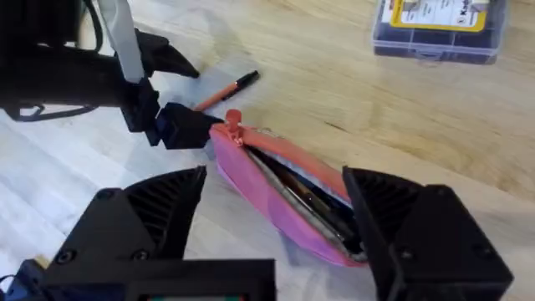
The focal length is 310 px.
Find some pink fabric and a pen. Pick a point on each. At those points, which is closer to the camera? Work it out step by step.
Pink fabric: at (240, 170), depth ≈ 34.4 cm
Pen: at (249, 78), depth ≈ 43.7 cm
Compare the depths: 34.4 < 43.7
Closer: pink fabric
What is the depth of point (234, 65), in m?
0.459
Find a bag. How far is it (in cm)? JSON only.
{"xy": [264, 164], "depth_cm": 32.1}
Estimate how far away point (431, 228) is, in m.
0.117
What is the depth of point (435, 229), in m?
0.116
